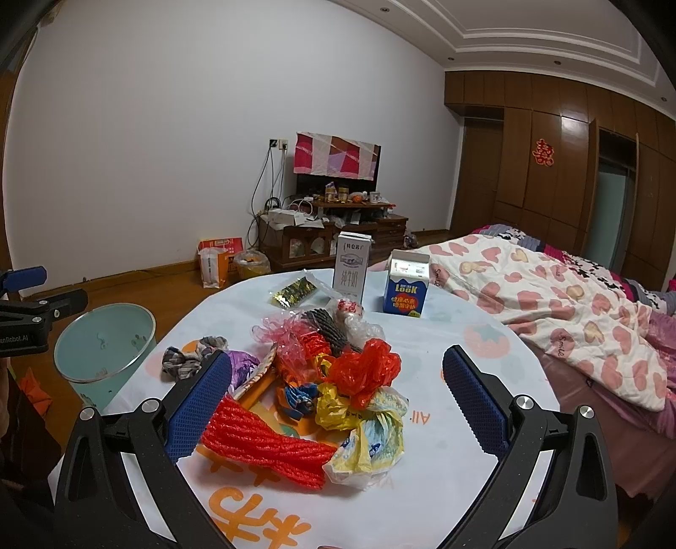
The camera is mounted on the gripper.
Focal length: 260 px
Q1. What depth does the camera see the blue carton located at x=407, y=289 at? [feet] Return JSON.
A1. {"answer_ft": 1.5}

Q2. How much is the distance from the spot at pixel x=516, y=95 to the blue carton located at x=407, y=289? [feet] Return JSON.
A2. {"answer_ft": 12.4}

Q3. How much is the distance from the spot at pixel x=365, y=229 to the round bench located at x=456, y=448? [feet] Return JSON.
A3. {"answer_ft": 7.5}

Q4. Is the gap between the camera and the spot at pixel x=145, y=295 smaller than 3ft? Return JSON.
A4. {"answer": false}

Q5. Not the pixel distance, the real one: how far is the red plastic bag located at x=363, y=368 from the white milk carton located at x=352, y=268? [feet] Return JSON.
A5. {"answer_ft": 0.8}

